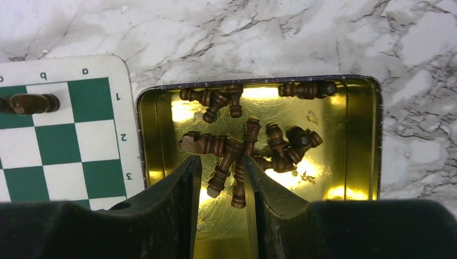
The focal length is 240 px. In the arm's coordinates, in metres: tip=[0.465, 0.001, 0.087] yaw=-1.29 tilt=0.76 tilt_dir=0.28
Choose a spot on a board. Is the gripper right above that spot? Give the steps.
Board: pixel (70, 160)
Spot straight below the gripper: (223, 147)
Gap right in the picture ≈ -0.144 m
Gap up in the picture ≈ -0.016 m
Picture right, in the arm's axes = (cos(yaw), sin(yaw)) = (cos(-1.29), sin(-1.29)) = (0.277, -0.961)
Picture up, in the arm's axes = (-sin(yaw), cos(yaw)) = (0.961, 0.277)
Move = gap right × picture right + gap up × picture up = -0.144 × (0.277, -0.961) + (-0.016) × (0.961, 0.277) = (-0.055, 0.134) m
Goal = tip + move = (0.465, 0.001) + (-0.055, 0.134) = (0.410, 0.135) m
Length of the move = √((-0.055)² + 0.134²) = 0.145 m
Lined up (within 0.02 m)? 0.145 ≥ 0.02, so no
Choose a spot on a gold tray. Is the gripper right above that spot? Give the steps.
Gold tray: pixel (340, 164)
Spot straight below the gripper: (223, 147)
Gap right in the picture ≈ 0.108 m
Gap up in the picture ≈ -0.021 m
Picture right, in the arm's axes = (cos(yaw), sin(yaw)) = (cos(-1.29), sin(-1.29)) = (0.277, -0.961)
Picture up, in the arm's axes = (-sin(yaw), cos(yaw)) = (0.961, 0.277)
Move = gap right × picture right + gap up × picture up = 0.108 × (0.277, -0.961) + (-0.021) × (0.961, 0.277) = (0.010, -0.110) m
Goal = tip + move = (0.465, 0.001) + (0.010, -0.110) = (0.475, -0.109) m
Length of the move = √(0.010² + (-0.110)²) = 0.110 m
Lined up (within 0.02 m)? 0.110 ≥ 0.02, so no
